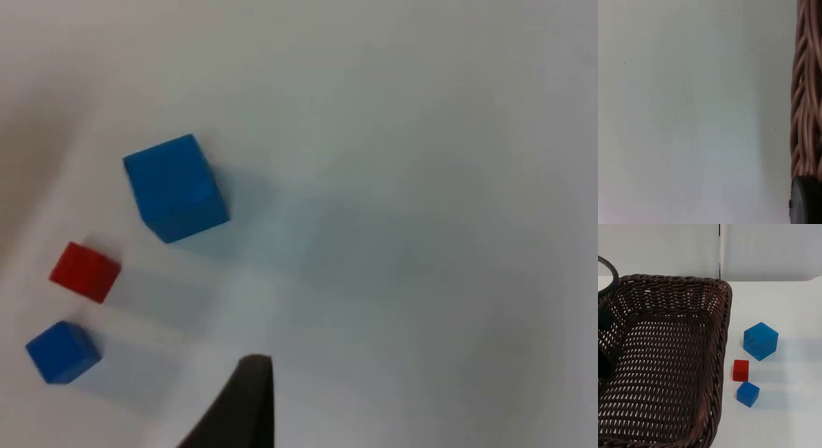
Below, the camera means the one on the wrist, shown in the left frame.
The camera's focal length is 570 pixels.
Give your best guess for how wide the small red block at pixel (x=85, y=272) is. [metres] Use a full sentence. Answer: The width across the small red block at pixel (x=85, y=272) works out to 0.039 metres.
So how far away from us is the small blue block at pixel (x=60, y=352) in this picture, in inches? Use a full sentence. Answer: The small blue block at pixel (x=60, y=352) is at a depth of 14.2 inches.
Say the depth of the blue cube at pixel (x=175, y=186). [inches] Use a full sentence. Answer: Relative to the camera, the blue cube at pixel (x=175, y=186) sits at a depth of 14.5 inches.
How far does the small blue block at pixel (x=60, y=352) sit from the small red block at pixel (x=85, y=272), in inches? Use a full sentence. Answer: The small red block at pixel (x=85, y=272) and the small blue block at pixel (x=60, y=352) are 2.1 inches apart.
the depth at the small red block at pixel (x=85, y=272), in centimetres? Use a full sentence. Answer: Seen from the camera, the small red block at pixel (x=85, y=272) lies at a depth of 37.6 centimetres.
